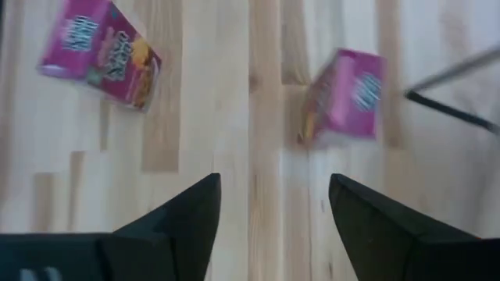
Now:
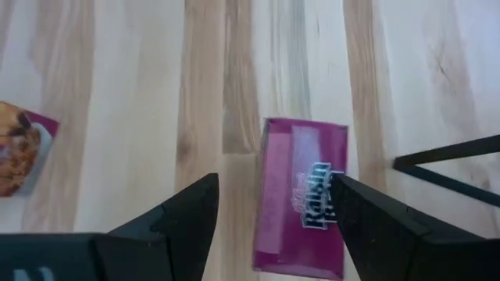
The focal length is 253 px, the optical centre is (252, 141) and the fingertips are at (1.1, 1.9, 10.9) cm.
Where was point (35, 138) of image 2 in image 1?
[152, 69]
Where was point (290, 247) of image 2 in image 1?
[349, 122]
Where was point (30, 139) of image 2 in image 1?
[151, 69]
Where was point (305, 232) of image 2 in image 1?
[358, 114]
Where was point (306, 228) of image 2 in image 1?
[360, 112]
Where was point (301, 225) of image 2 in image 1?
[357, 110]
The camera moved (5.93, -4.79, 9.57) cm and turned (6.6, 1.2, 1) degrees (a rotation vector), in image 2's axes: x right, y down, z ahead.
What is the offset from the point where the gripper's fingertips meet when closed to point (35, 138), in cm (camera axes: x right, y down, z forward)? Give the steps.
Match in image 1: (152, 69)
Lens distortion: small
Corrected for the turn = (152, 69) rotated by (-6.6, -1.2, -1) degrees = (147, 101)
Disparity in x = 147 - 35 = 112 px
Pixels from centre = 147 - 252 = -105 px
Depth = (focal length * move right - pixels from centre * move ahead) / disparity = (253 * 5.93 - (-105) * 9.57) / 112 = (1500.29 - (-1004.85)) / 112 = 2505.14 / 112 = 22.4 cm
Right of the camera ~ -19.6 cm
Down from the camera ~ -0.3 cm
Offset = (right, down, depth) - fingertips = (-19.6, -0.3, 22.4) - (1.1, 1.9, 10.9) = (-20.7, -2.2, 11.5) cm
Would closing now pinch that exact spot? no
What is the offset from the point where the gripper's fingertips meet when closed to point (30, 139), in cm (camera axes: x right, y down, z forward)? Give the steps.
Match in image 1: (151, 69)
Lens distortion: small
Corrected for the turn = (151, 69) rotated by (-6.6, -1.2, -1) degrees = (146, 101)
Disparity in x = 146 - 30 = 116 px
Pixels from centre = 146 - 252 = -106 px
Depth = (focal length * move right - pixels from centre * move ahead) / disparity = (253 * 5.93 - (-106) * 9.57) / 116 = (1500.29 - (-1014.42)) / 116 = 2514.71 / 116 = 21.7 cm
Right of the camera ~ -19.4 cm
Down from the camera ~ -0.2 cm
Offset = (right, down, depth) - fingertips = (-19.4, -0.2, 21.7) - (1.1, 1.9, 10.9) = (-20.5, -2.1, 10.8) cm
Would closing now pinch that exact spot? no
